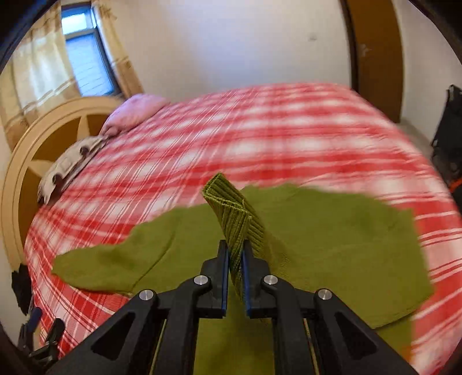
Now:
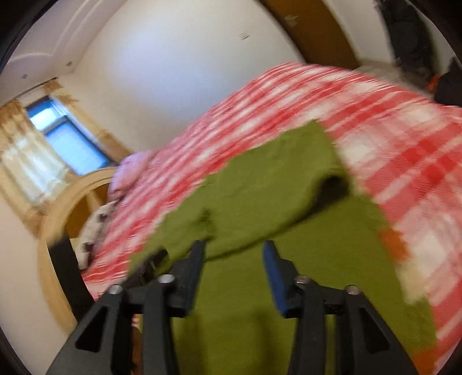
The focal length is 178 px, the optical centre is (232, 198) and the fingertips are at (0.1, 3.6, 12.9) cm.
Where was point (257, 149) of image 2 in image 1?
[333, 195]
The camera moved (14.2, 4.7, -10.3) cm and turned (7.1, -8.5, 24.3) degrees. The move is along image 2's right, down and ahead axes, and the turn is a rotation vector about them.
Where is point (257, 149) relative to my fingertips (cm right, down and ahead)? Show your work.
Same point in image 1: (333, 195)
Lens distortion: too large to triangulate
Depth by eye ≈ 34.3 cm
Right of the camera ≈ 4.8 cm
Down from the camera ≈ -9.8 cm
From the fingertips = (right, down, depth) - fingertips = (4.8, -9.8, 34.3) - (0.1, 3.6, 12.9) = (4.7, -13.4, 21.4) cm
Would the fingertips close on that exact spot? no
